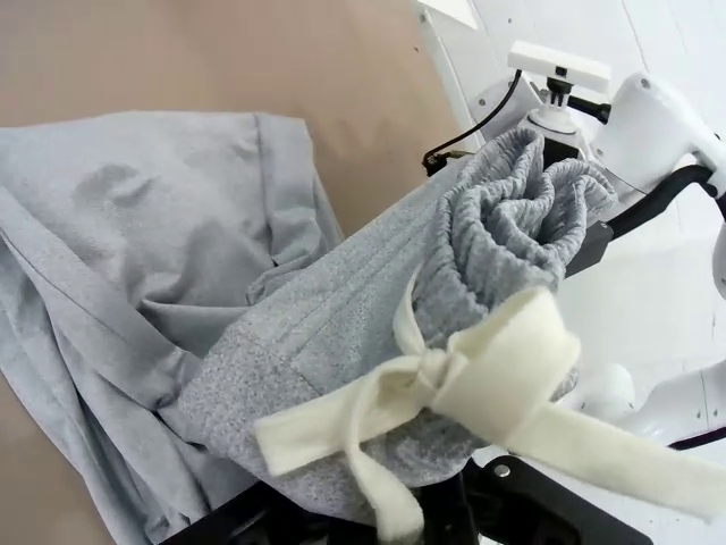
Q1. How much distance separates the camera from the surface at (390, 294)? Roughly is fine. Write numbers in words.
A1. eleven centimetres

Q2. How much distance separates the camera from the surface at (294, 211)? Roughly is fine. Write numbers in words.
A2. thirty-two centimetres

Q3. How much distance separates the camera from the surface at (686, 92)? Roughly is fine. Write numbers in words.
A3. one hundred six centimetres

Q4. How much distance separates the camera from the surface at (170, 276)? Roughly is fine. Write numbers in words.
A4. twenty-three centimetres

